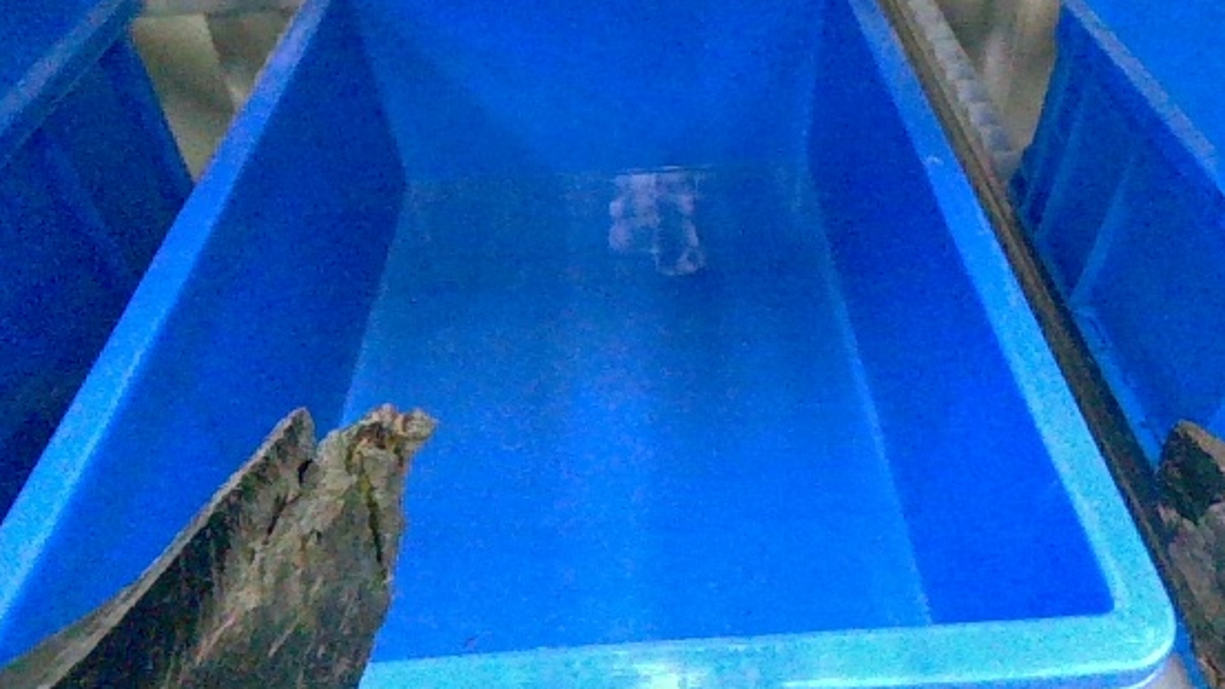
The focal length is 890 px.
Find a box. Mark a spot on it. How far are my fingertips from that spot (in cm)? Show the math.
Where the fingertips would meet: at (776, 444), depth ≈ 10.0 cm
Box: at (663, 679), depth ≈ 23.4 cm
Ahead = object depth - fingertip depth = 23.4 - 10.0 = 13.4 cm
Right of the fingertips ≈ -2.0 cm
Down from the fingertips ≈ 9.3 cm
Straight-line distance = sqrt(ahead^2 + right^2 + down^2) = sqrt(13.4^2 + (-2.0)^2 + 9.3^2) = 16.4 cm
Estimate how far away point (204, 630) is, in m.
0.07
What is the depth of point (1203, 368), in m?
0.43
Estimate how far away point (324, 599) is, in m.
0.08
